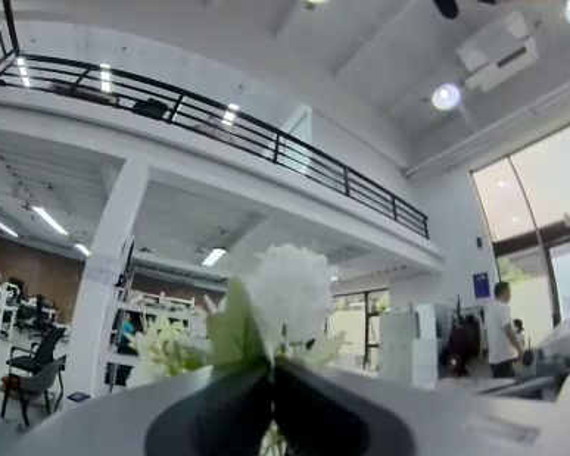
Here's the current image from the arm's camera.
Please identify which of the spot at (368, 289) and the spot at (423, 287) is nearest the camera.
The nearer one is the spot at (423, 287).
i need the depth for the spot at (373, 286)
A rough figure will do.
Roughly 18 feet from the viewpoint.
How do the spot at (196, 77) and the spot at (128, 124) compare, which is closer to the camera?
Looks like the spot at (128, 124).
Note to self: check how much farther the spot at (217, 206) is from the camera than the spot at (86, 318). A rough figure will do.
Looks like 6 feet.
